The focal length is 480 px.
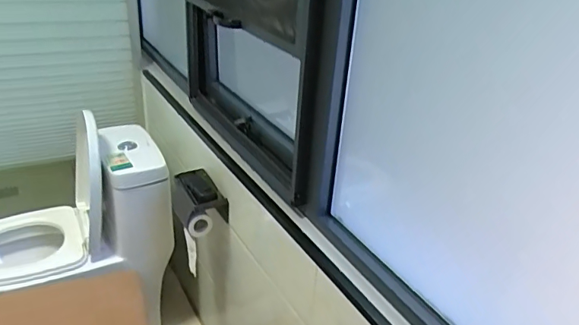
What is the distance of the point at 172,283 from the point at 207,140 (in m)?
0.631

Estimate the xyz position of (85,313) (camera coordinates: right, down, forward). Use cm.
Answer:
(-52.6, 39.0, 122.8)

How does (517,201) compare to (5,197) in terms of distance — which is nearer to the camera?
(517,201)

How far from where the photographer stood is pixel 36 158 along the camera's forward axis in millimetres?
1906

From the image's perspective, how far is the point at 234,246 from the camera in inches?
62.36

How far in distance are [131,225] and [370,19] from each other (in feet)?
3.534

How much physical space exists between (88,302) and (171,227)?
1.243ft

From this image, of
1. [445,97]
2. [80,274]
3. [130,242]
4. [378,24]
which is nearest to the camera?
[378,24]

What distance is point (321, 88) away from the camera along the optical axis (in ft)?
2.897

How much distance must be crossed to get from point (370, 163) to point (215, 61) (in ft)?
2.262

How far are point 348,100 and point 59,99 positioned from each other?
4.550ft

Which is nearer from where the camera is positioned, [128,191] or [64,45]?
[128,191]

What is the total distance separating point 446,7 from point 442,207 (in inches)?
14.64

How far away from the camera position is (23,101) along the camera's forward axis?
171.4 centimetres

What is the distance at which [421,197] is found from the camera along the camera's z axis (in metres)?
0.946

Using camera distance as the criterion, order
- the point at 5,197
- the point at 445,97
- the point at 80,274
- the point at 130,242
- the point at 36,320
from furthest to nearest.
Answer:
1. the point at 5,197
2. the point at 130,242
3. the point at 80,274
4. the point at 36,320
5. the point at 445,97

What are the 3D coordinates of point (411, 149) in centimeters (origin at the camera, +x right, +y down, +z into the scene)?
(24.0, -2.5, 94.0)

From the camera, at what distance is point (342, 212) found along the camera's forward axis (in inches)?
37.13

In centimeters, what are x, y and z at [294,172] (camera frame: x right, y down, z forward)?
(1.0, 2.2, 100.2)

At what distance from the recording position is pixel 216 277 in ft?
5.548

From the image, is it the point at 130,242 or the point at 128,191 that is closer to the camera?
the point at 128,191

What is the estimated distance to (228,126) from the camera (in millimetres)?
1262

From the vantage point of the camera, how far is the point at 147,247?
5.338ft
